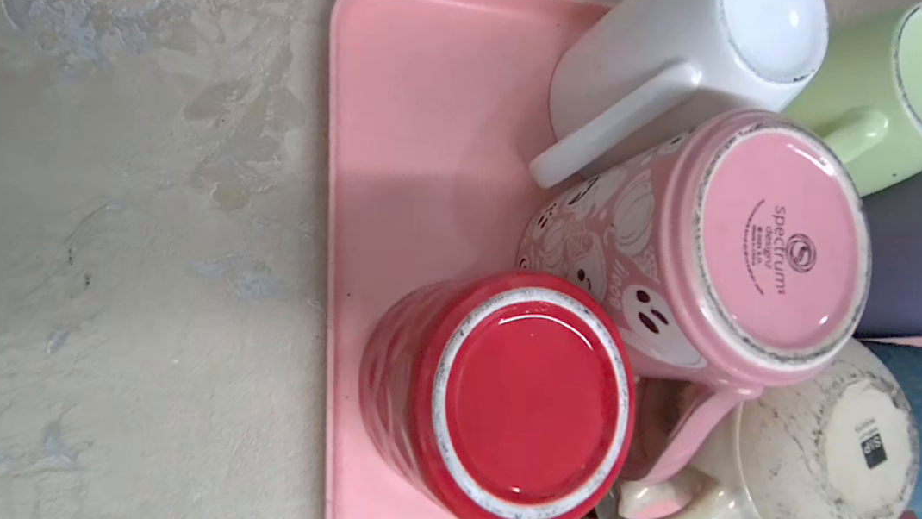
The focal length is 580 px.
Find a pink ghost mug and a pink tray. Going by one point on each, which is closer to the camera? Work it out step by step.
Pink ghost mug: at (713, 239), depth ≈ 18.0 cm
Pink tray: at (449, 45), depth ≈ 28.3 cm
Comparison: 18.0 < 28.3
Closer: pink ghost mug
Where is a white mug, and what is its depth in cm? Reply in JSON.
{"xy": [800, 479], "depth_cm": 21.9}
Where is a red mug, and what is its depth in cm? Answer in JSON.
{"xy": [495, 368], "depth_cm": 18.5}
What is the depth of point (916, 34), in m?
0.236
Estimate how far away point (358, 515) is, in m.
0.249
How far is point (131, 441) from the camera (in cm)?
22.9
